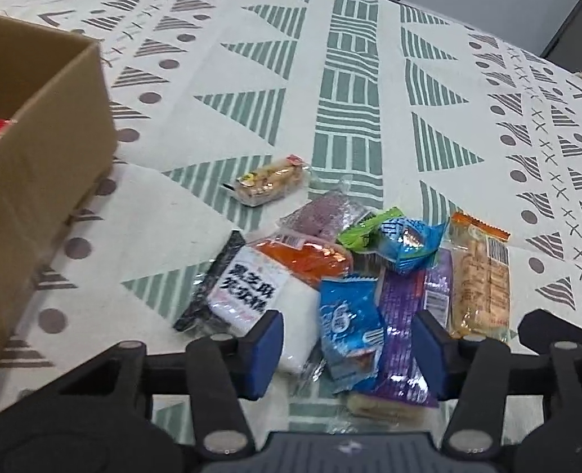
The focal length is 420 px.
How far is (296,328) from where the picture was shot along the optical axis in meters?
0.21

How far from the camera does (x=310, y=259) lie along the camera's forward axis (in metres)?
0.23

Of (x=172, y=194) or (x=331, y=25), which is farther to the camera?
(x=331, y=25)

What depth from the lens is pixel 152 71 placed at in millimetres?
321

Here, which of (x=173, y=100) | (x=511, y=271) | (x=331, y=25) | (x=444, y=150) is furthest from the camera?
(x=331, y=25)

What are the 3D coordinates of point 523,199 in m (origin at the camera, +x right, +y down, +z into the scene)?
(0.201, -0.032, 0.325)

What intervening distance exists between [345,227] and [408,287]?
0.05 m

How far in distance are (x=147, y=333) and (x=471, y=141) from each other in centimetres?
31.4

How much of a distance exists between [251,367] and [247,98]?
267 mm

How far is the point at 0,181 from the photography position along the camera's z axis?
145 millimetres

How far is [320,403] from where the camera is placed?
0.682 feet

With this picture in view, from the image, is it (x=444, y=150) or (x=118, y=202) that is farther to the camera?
(x=444, y=150)

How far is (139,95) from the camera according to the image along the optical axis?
0.994 feet

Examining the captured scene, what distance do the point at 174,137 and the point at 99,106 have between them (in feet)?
0.29

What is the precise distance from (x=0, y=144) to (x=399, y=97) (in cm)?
32.7

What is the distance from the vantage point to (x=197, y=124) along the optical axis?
0.30 metres

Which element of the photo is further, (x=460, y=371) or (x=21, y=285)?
(x=21, y=285)

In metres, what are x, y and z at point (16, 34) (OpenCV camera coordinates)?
(-0.168, -0.114, 0.187)

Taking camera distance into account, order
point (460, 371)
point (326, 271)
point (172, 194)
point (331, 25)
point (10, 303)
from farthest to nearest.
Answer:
point (331, 25) > point (172, 194) > point (326, 271) > point (10, 303) > point (460, 371)

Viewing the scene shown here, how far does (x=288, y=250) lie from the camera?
231 mm

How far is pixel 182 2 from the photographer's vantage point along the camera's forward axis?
1.280ft

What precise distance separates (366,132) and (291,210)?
0.350ft

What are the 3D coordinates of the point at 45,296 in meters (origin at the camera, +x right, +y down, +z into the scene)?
(-0.139, 0.034, 0.204)
